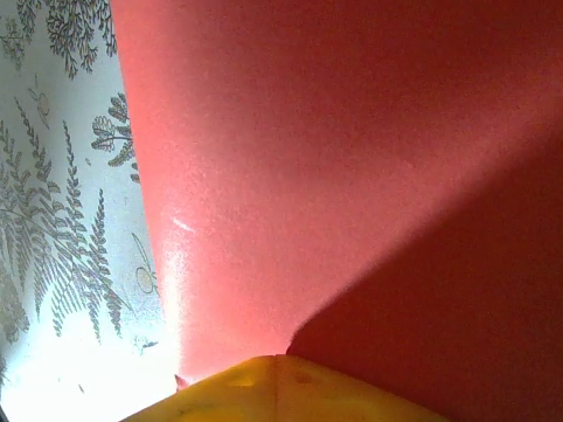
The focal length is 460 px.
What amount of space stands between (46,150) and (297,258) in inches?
4.63

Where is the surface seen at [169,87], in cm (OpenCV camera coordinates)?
(-2.4, -2.7, 9.8)

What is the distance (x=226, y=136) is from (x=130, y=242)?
0.057 m

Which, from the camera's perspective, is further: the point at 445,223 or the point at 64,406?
the point at 64,406

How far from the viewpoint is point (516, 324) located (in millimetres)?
61

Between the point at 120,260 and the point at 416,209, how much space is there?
98mm

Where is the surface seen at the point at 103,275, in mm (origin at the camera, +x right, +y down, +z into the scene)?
(-58, 21, 148)

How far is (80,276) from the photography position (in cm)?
16.2

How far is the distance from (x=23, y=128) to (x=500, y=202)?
17.1 centimetres

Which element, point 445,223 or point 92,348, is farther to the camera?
point 92,348

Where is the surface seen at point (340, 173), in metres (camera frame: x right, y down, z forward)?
(0.009, -0.006, 0.074)

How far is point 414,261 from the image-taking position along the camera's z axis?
69mm

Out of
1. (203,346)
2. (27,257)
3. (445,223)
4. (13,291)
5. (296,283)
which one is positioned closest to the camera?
(445,223)

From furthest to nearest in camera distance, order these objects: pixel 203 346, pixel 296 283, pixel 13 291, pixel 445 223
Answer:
pixel 13 291 > pixel 203 346 > pixel 296 283 > pixel 445 223

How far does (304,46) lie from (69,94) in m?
0.094

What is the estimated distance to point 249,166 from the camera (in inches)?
3.44

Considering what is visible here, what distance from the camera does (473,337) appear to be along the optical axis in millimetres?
66

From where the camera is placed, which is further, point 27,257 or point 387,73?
point 27,257

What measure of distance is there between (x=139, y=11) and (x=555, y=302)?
0.312ft

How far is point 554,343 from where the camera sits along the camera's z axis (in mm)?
59

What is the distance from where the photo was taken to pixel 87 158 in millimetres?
137

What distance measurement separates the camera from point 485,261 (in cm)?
6.2

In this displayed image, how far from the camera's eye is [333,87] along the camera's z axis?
71 mm
